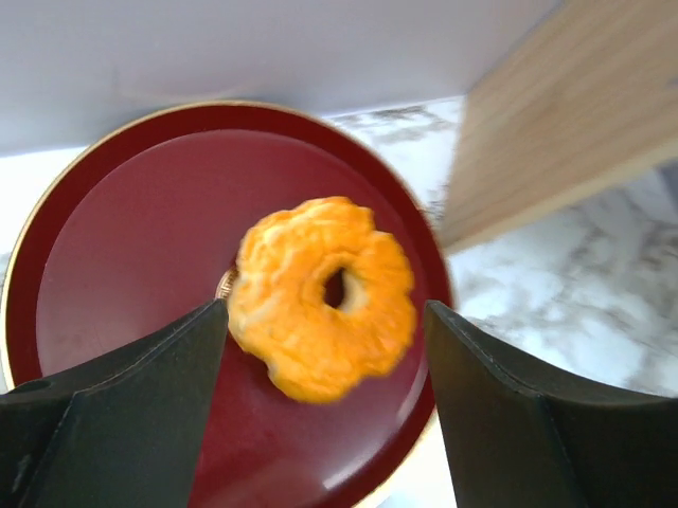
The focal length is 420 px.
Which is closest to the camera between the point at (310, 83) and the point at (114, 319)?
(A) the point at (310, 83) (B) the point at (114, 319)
B
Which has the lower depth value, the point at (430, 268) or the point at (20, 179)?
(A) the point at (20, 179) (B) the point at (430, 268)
A
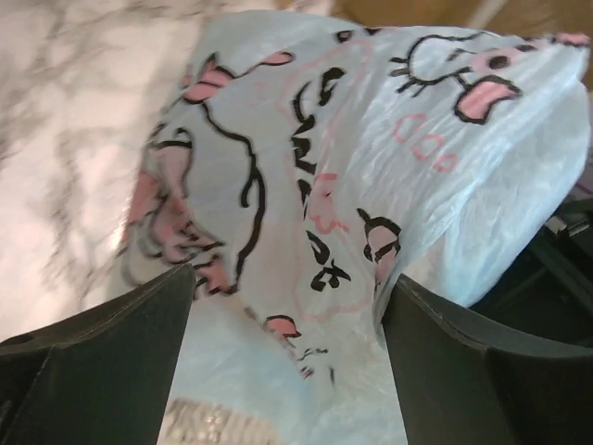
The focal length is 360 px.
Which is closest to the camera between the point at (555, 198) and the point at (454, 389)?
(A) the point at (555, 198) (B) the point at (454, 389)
B
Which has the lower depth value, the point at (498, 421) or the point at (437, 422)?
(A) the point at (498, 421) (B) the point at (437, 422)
A
